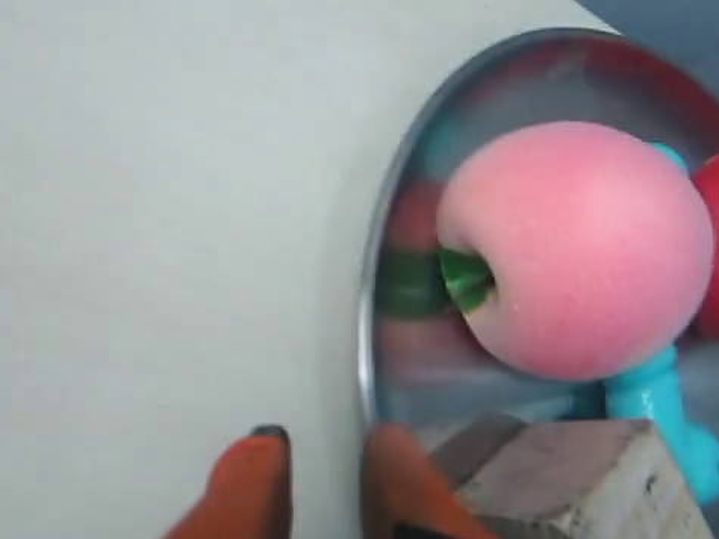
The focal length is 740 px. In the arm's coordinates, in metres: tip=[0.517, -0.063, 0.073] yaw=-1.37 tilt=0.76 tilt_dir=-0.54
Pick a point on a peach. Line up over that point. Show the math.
Peach: pixel (577, 233)
Spot straight below the gripper: (147, 452)
Offset right in the picture: about 0.100 m
Offset up in the picture: about 0.059 m
Picture right, in the arm's axes = (cos(yaw), sin(yaw)) = (cos(-1.37), sin(-1.37)) = (0.199, -0.980)
Picture up, in the arm's axes = (-sin(yaw), cos(yaw)) = (0.980, 0.199)
Move = offset right * picture right + offset up * picture up = 0.100 * (0.199, -0.980) + 0.059 * (0.980, 0.199) = (0.078, -0.086) m
Target = tip + move = (0.517, -0.063) + (0.078, -0.086) = (0.595, -0.149) m
Length of the move = sqrt(0.078^2 + (-0.086)^2) = 0.116 m
Lined up before the move (within 0.02 m)? 0.116 >= 0.02, so no
